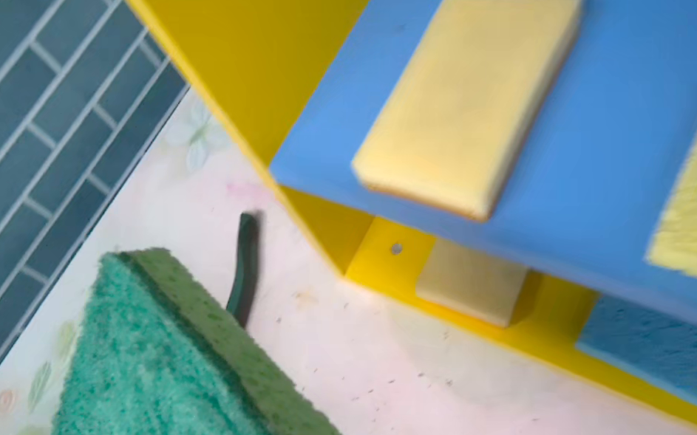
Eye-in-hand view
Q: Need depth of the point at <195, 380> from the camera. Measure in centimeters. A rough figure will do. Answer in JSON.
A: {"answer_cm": 11}
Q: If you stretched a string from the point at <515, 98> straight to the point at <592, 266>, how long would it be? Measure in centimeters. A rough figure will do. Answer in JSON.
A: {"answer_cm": 8}
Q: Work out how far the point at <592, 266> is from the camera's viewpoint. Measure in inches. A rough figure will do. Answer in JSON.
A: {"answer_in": 8}
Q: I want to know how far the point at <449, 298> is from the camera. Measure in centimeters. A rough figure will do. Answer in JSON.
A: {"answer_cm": 35}
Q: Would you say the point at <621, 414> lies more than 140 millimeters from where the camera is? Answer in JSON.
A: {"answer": true}
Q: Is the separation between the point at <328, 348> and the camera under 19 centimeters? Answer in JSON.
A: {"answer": false}
